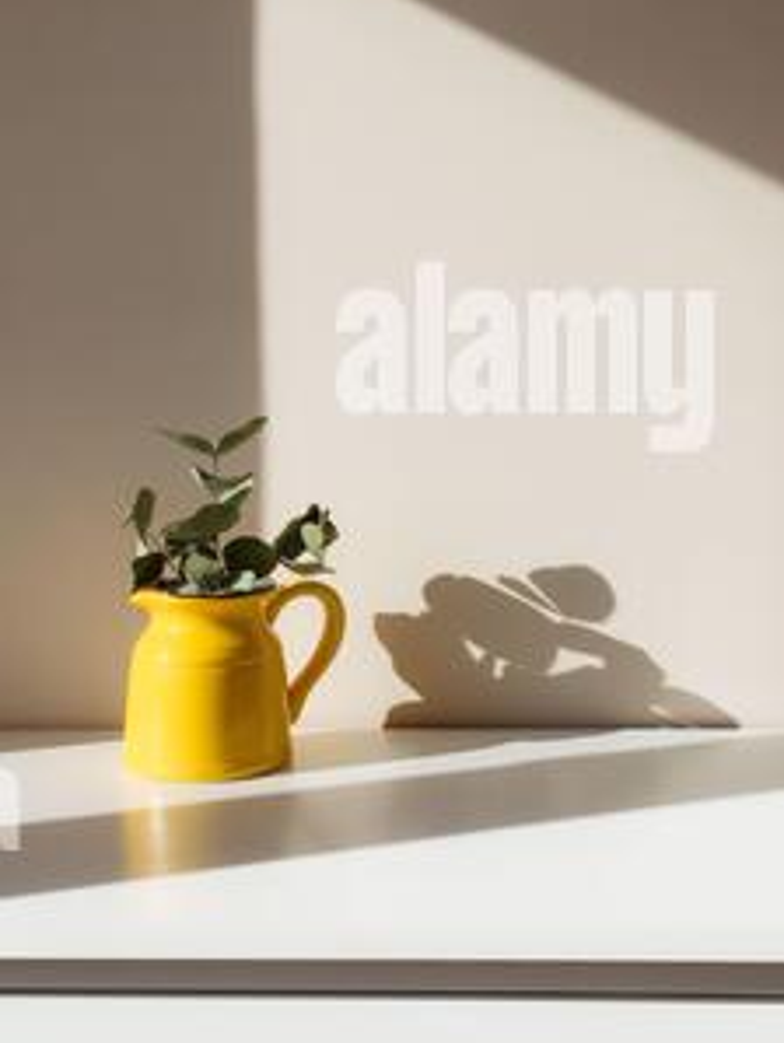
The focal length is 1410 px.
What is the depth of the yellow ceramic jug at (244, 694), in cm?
112.8
